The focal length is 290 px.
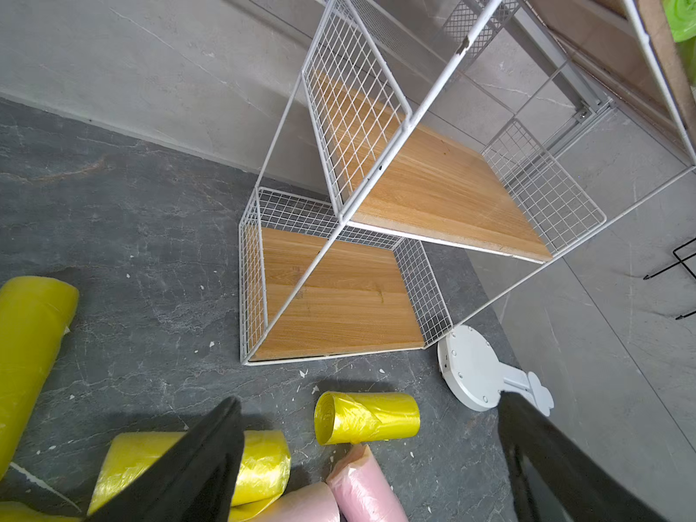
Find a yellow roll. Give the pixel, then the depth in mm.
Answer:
(366, 417), 335 mm

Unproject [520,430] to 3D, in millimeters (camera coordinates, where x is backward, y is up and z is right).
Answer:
(-76, -42, 46)

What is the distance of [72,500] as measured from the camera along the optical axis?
24.4 cm

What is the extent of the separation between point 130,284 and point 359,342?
0.931 feet

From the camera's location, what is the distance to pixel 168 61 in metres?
0.409

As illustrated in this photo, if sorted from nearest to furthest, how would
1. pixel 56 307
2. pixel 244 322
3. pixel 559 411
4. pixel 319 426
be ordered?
pixel 56 307, pixel 319 426, pixel 244 322, pixel 559 411

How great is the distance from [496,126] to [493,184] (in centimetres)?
30.7

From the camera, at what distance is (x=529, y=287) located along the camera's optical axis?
2.266 ft

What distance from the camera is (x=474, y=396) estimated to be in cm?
43.4

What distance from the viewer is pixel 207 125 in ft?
1.589

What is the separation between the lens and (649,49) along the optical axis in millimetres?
139

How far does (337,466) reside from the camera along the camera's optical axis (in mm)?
331

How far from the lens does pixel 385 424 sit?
0.347 m

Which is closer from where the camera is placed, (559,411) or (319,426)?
(319,426)

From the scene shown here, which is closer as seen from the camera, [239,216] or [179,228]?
[179,228]

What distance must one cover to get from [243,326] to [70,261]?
0.593ft

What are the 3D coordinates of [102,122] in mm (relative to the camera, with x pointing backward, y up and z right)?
(-434, 183, -341)

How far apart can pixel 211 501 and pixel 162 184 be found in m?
0.439
